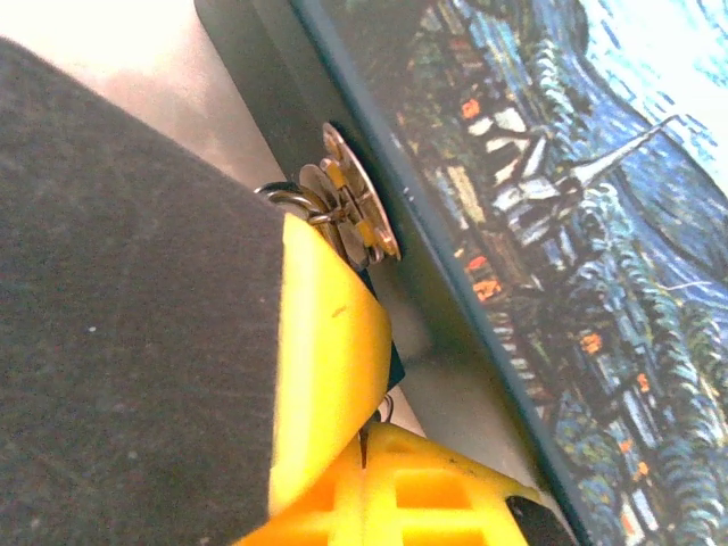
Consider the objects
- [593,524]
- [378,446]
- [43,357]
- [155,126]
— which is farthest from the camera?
[155,126]

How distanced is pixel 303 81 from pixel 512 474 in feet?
0.234

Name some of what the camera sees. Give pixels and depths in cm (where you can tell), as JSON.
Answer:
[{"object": "hasp", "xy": [355, 211], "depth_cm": 7.2}, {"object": "small wire ring", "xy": [387, 405]}]

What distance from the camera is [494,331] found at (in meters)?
0.057

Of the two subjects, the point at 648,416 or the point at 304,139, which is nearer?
the point at 648,416

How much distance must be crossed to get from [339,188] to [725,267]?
60mm

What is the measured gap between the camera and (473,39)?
58 millimetres

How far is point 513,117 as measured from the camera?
0.059 meters

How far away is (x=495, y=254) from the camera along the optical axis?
0.186 feet

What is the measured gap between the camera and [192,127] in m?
0.123

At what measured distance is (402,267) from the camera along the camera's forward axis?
7.0cm

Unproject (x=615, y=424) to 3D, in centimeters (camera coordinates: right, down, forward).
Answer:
(3.4, 2.0, 5.9)

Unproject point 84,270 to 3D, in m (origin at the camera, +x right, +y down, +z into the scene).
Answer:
(-0.023, -0.001, 0.037)

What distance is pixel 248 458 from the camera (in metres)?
0.042

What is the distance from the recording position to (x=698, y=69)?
0.069 meters

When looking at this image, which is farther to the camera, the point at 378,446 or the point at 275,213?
the point at 378,446

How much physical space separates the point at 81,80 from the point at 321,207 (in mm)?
84
